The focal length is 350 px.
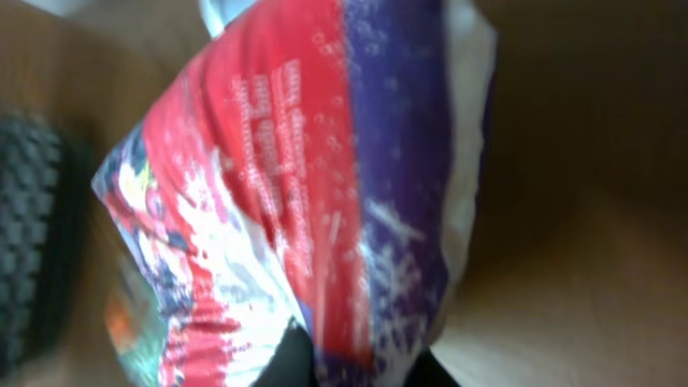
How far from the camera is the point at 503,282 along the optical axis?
14.6 centimetres

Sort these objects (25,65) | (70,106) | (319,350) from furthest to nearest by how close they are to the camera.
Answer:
1. (25,65)
2. (70,106)
3. (319,350)

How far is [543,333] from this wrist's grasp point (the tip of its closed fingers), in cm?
9.2

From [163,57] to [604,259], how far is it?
1.290ft

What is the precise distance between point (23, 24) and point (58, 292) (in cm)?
57.2

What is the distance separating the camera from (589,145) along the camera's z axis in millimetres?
132

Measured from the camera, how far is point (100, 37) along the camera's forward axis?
479 millimetres

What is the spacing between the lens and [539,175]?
142 mm

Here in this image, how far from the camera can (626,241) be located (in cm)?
12.3

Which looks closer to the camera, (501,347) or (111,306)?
(501,347)

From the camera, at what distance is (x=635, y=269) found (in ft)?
0.397

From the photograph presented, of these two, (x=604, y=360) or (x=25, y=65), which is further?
(x=25, y=65)

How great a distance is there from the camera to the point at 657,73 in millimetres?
123

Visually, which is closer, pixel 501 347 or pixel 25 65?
pixel 501 347

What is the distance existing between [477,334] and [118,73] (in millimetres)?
479

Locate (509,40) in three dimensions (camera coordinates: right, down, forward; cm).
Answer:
(7.5, -6.7, 15.4)

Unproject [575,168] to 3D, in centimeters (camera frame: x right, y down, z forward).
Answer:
(9.1, -0.9, 13.5)

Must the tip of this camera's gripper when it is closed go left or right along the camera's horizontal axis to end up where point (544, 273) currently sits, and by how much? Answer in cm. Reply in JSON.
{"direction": "right", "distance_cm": 8.1}

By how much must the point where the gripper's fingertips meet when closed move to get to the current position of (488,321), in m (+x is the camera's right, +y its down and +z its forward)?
(0.063, 0.021, 0.053)

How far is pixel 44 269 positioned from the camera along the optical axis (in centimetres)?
43.4

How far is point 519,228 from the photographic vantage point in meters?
0.144

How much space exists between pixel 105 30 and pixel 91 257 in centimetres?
30.4

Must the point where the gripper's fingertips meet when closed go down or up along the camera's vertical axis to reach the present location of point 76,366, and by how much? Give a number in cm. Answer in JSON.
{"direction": "down", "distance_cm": 17.6}

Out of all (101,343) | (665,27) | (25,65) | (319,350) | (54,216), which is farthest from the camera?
(25,65)

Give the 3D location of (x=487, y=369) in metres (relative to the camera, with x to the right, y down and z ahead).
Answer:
(0.062, 0.075, 0.146)

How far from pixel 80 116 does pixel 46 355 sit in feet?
1.076

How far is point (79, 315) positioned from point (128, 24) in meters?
0.364
